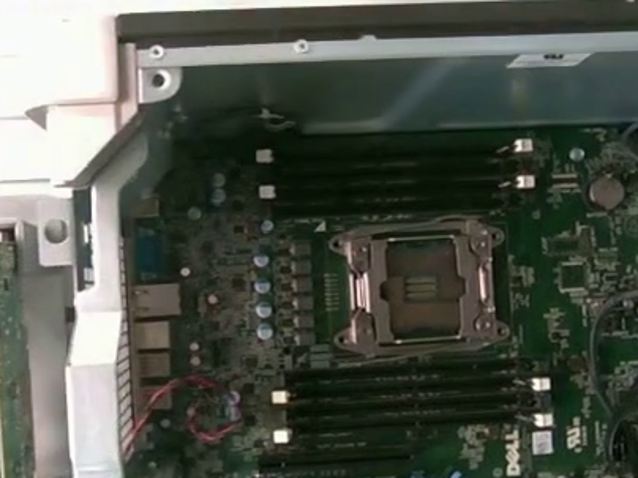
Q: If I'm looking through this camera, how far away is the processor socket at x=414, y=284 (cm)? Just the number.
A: 36.7
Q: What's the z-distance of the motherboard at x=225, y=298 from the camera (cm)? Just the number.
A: 35.5
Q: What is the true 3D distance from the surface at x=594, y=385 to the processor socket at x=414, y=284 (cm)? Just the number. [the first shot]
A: 12.0
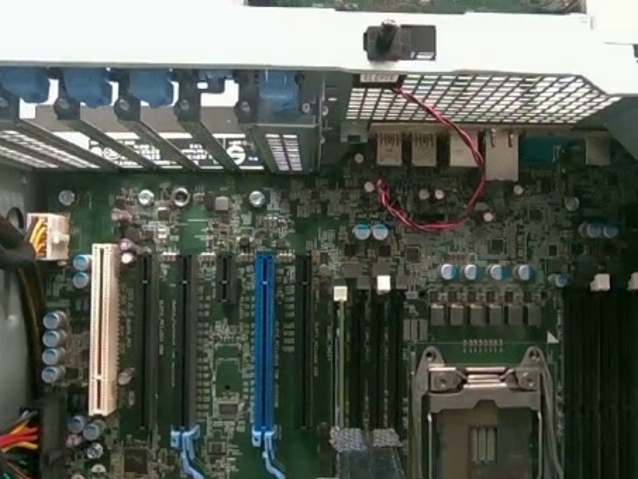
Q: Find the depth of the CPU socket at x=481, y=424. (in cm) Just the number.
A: 29.2
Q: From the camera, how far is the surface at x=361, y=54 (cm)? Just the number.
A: 15.1
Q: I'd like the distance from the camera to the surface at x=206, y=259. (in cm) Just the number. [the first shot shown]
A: 35.5
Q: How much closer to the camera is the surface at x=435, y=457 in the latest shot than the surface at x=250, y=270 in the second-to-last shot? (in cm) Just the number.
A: 6.6
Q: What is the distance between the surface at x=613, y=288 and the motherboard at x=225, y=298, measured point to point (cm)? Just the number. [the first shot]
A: 23.0
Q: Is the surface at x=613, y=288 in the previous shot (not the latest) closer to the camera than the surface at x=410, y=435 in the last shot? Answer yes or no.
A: no
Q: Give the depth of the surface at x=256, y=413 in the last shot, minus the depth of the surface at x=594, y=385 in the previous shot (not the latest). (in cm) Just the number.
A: -8.6
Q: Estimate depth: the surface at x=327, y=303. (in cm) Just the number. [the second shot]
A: 29.7
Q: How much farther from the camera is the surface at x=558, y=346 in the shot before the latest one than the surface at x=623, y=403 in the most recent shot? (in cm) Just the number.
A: 8.6
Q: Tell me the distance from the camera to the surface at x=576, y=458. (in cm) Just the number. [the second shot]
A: 29.3
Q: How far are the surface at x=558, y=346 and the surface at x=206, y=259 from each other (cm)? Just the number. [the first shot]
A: 21.3
